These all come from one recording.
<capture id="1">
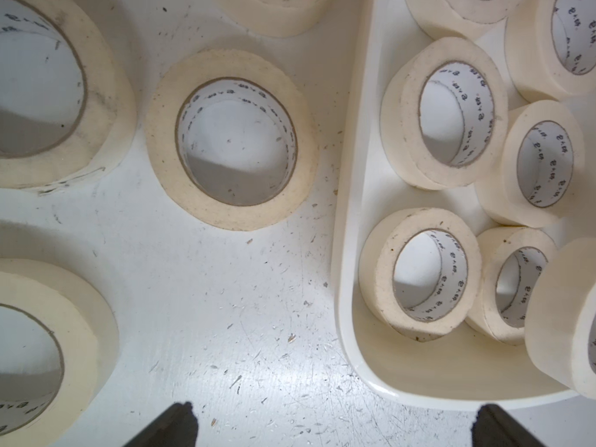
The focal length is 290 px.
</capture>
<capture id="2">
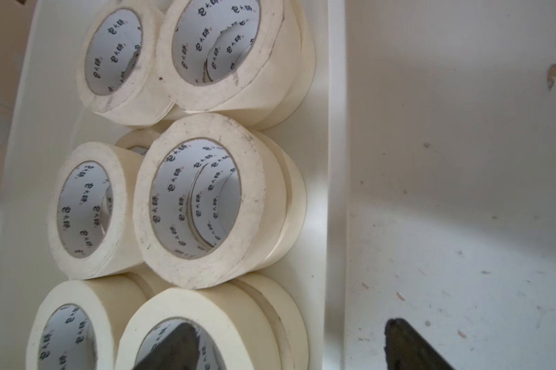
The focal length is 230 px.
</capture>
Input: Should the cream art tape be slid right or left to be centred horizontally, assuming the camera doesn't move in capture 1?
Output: left
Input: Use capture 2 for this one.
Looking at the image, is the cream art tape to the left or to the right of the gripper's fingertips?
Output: left
